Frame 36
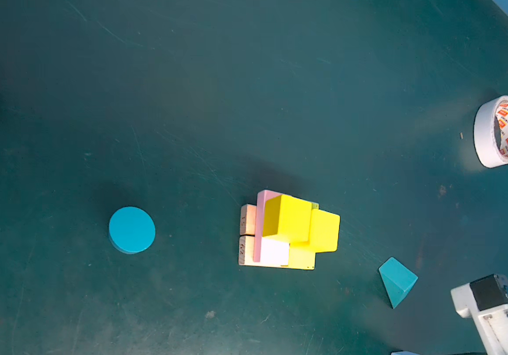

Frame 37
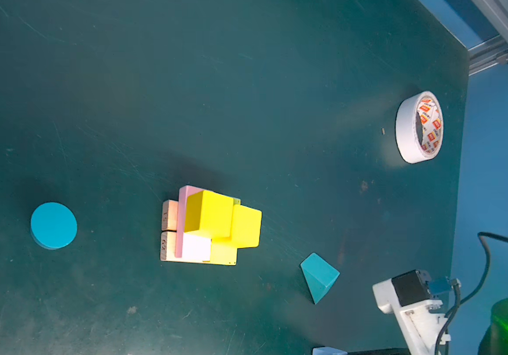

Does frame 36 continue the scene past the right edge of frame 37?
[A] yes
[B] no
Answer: B
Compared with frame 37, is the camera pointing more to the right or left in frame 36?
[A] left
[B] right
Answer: A
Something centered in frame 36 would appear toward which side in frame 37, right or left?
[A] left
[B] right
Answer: A
